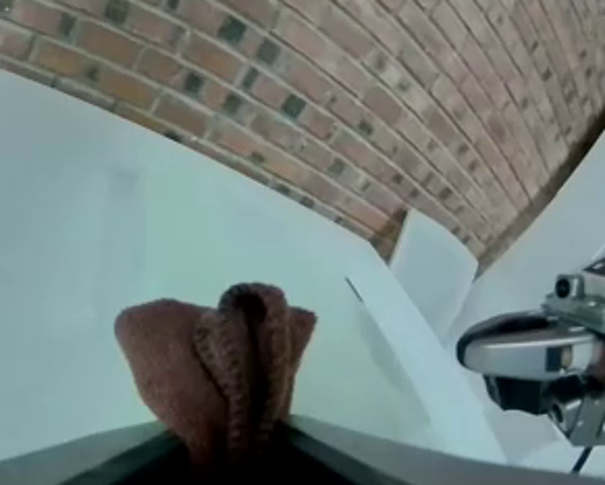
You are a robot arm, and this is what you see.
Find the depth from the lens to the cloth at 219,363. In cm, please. approximately 8.7 centimeters
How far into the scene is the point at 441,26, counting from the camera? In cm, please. approximately 61.6 centimeters
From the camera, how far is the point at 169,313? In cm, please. approximately 9.8 centimeters
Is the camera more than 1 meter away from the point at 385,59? nope
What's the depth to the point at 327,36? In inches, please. approximately 22.1 inches
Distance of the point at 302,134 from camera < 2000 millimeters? yep
